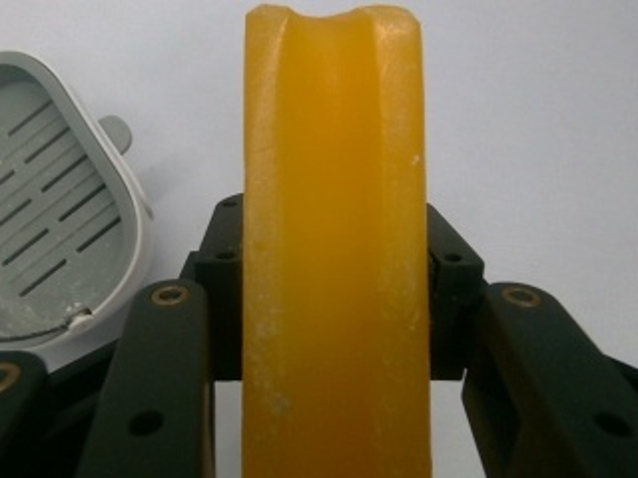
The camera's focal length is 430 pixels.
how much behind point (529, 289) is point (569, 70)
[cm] 18.7 cm
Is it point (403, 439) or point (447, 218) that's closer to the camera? point (403, 439)
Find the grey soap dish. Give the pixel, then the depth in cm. (10, 234), 17.8 cm
